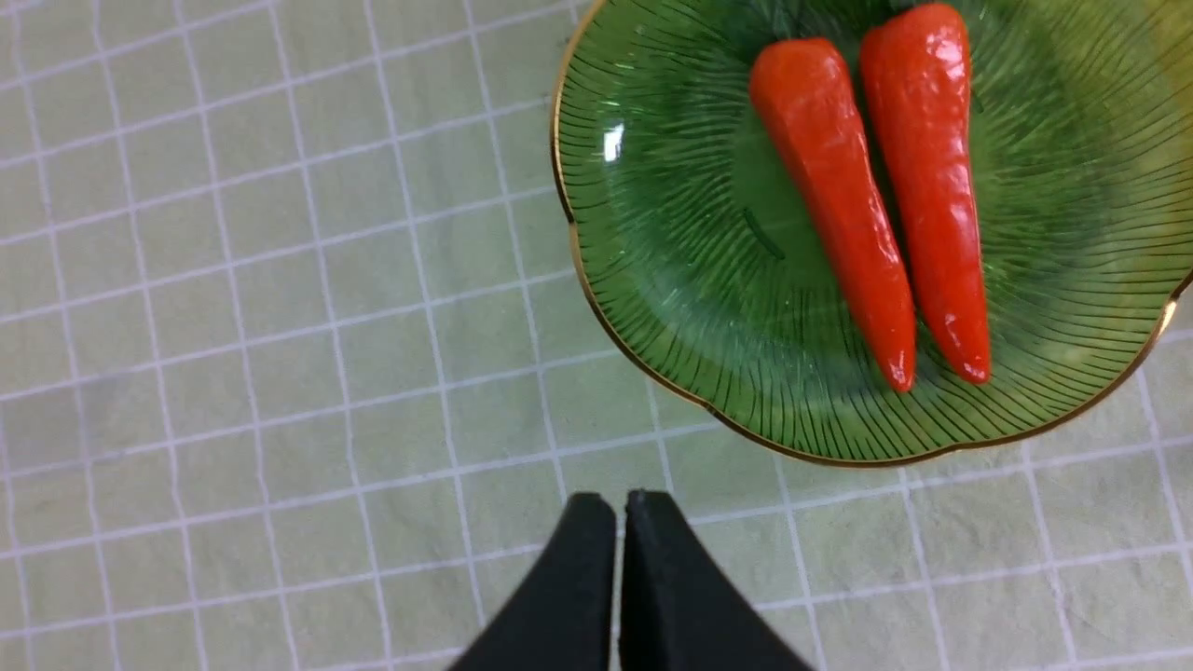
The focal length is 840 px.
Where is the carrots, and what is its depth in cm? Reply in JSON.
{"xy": [838, 204], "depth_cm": 32.7}
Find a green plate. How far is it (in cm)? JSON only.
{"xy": [670, 233], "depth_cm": 36.5}
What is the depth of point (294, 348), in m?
0.40
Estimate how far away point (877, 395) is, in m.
0.34
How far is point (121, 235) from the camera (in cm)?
42.4
